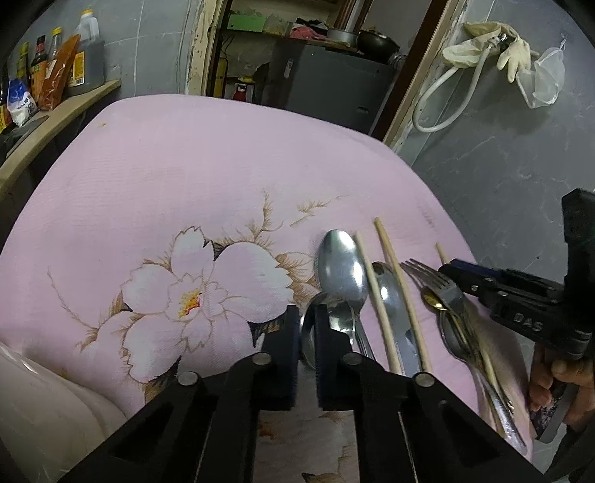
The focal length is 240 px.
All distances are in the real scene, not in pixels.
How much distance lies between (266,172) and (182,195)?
0.075 metres

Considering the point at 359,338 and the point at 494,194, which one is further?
the point at 494,194

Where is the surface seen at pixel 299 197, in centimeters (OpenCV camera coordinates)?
(0.1, -3.6, 19.3)

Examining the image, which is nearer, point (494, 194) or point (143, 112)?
point (143, 112)

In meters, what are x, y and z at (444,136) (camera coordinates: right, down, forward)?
(0.534, -0.394, 0.692)

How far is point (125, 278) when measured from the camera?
11.1 cm

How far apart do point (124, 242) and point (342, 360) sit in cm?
14.3

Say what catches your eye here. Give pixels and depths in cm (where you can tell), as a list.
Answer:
- oval spoon (339, 266): 14.9 cm
- pink floral tablecloth (186, 177): 17.3 cm
- fork (430, 279): 16.4 cm
- cream container (39, 401)
- round steel ladle spoon (308, 331)

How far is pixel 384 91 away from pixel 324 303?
4.065ft

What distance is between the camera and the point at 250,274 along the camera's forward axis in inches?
5.35

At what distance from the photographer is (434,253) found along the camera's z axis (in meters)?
0.195

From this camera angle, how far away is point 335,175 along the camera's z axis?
0.757 ft

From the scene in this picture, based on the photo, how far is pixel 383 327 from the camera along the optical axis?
136 mm

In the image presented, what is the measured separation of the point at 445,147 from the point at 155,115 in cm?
87.0

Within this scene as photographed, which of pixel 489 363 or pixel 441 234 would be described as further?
pixel 441 234

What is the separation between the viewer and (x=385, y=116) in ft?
2.650

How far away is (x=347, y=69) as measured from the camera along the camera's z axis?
0.852m

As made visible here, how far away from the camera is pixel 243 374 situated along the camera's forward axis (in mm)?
66
